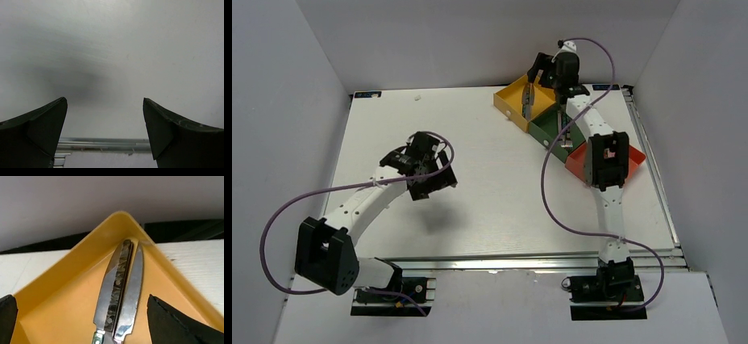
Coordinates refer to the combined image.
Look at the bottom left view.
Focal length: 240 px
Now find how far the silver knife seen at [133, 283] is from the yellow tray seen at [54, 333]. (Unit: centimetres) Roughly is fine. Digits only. 12
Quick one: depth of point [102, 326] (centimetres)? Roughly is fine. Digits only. 29
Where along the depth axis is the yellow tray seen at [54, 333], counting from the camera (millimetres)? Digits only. 307
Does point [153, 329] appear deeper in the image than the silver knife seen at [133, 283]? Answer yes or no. no
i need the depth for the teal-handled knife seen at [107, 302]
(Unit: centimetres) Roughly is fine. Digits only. 30
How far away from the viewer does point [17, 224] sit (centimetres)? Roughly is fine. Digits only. 33
